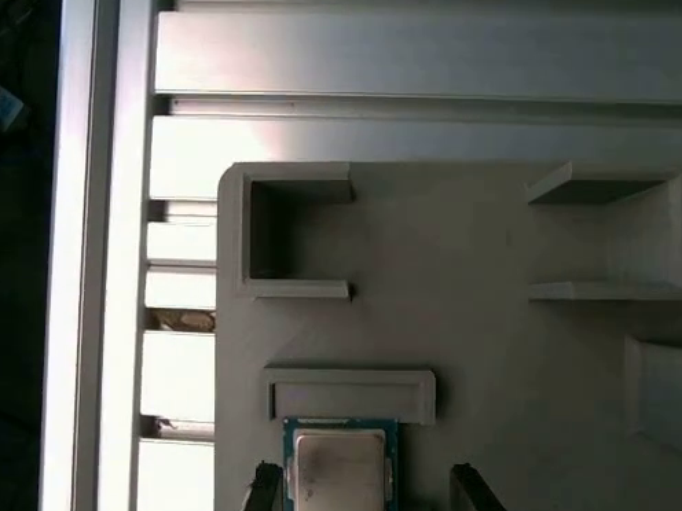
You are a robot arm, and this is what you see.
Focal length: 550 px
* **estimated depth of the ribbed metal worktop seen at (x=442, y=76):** 201 millimeters
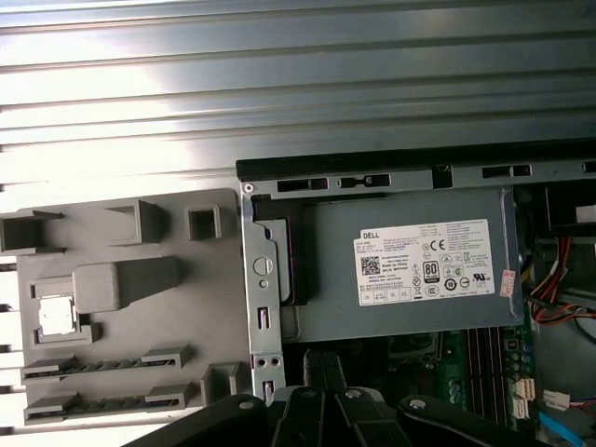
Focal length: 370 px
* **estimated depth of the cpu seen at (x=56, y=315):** 343 millimeters
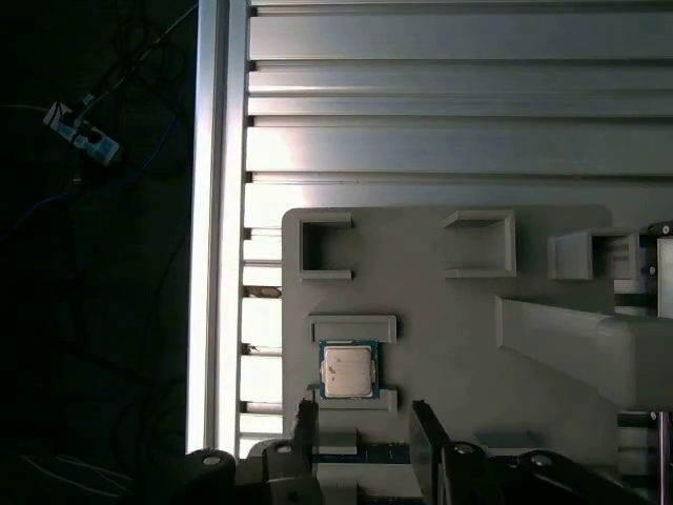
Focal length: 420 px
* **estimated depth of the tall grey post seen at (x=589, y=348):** 154 millimeters
